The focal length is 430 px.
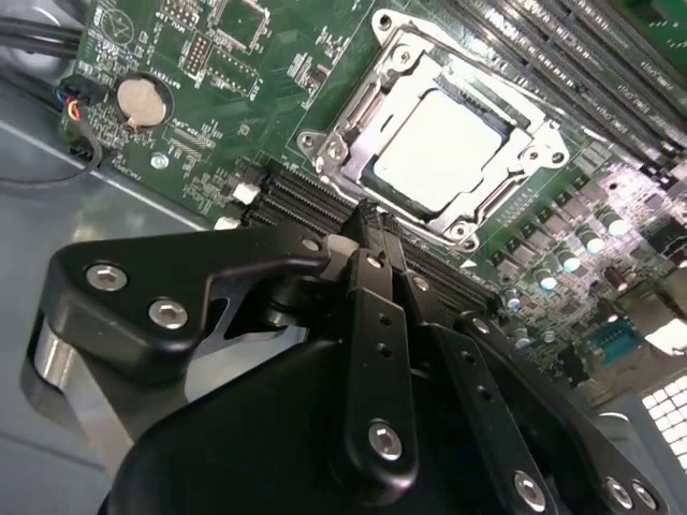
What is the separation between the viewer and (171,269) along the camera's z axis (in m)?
0.079

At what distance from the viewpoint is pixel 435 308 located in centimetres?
11.6

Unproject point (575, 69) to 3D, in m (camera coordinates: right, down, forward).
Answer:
(0.090, -0.072, 0.162)

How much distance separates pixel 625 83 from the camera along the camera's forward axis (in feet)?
0.538

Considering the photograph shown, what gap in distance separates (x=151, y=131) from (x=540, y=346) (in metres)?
0.238

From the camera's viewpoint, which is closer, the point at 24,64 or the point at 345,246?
the point at 345,246

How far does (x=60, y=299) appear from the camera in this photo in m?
0.065

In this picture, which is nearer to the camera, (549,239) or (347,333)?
(347,333)

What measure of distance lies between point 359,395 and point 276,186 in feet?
0.464

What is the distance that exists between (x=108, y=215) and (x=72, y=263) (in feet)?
0.417

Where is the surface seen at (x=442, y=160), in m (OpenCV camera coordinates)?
(0.043, -0.040, 0.180)

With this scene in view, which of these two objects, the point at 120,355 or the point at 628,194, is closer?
the point at 120,355

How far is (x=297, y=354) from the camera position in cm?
8.1

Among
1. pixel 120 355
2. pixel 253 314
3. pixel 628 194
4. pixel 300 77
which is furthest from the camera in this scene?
pixel 628 194

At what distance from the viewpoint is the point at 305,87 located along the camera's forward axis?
173mm

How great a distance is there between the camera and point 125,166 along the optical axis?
0.648ft

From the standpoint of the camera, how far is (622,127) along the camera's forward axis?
174 millimetres

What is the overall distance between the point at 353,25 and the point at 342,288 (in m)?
0.107

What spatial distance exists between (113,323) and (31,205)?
13.4 centimetres

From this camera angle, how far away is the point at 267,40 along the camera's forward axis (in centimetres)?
16.4

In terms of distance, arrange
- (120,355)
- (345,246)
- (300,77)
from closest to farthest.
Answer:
(120,355)
(345,246)
(300,77)

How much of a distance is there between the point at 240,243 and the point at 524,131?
0.133m

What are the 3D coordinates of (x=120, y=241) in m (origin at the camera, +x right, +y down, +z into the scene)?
(-0.041, -0.003, 0.079)
